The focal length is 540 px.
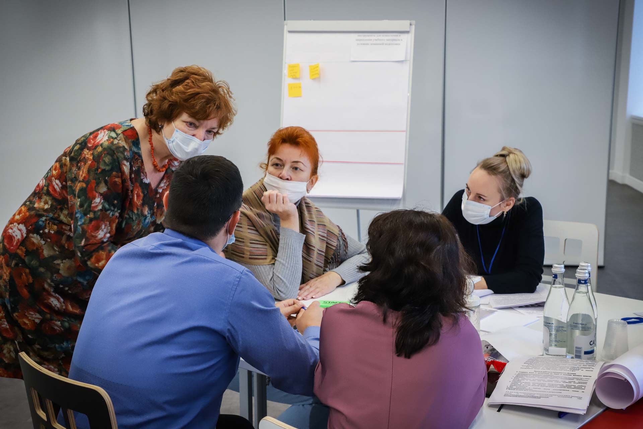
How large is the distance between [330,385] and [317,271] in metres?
0.99

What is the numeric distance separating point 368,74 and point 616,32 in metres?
2.07

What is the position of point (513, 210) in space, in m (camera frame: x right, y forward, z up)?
(0.80, 2.25, 0.02)

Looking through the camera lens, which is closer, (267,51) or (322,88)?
(322,88)

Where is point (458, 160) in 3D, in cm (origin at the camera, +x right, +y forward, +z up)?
(107, 418, 42)

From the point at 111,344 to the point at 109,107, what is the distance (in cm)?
389

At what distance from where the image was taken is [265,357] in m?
1.16

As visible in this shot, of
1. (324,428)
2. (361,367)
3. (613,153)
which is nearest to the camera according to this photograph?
(361,367)

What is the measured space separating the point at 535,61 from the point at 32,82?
409 cm

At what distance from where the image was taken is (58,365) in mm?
2059

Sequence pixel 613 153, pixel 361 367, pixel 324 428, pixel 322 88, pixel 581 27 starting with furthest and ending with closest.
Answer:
pixel 613 153 → pixel 581 27 → pixel 322 88 → pixel 324 428 → pixel 361 367

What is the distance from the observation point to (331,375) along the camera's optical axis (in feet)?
3.79

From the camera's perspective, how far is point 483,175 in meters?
2.17

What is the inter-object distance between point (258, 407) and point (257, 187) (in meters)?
0.82

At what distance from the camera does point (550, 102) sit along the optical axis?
4055 mm

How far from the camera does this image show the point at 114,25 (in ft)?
14.5

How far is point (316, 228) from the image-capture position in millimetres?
2172

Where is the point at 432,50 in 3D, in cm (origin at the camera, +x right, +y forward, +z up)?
(84, 406, 124)

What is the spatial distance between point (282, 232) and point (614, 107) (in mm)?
3308

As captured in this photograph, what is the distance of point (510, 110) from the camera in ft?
13.4

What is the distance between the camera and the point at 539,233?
2.18 meters

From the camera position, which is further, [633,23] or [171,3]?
[633,23]

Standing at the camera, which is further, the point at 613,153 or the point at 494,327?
the point at 613,153
